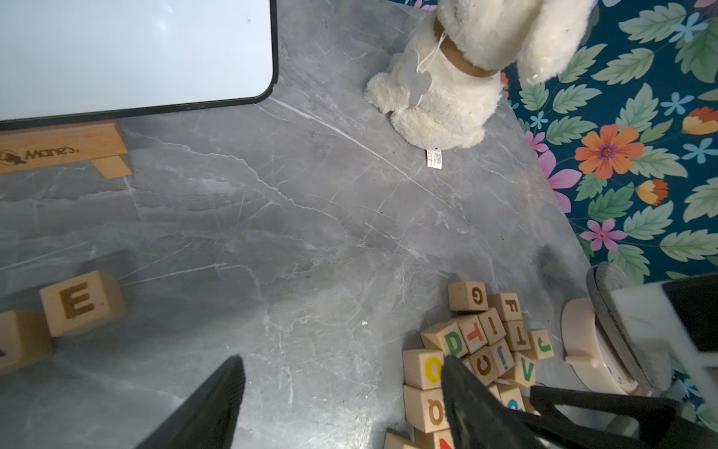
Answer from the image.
Operator: What translation, in centimeters, carries the fingertip point onto the toy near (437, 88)? Express it along the camera axes: x right, y down, z forward.
Robot: (10.3, -19.8, 19.1)
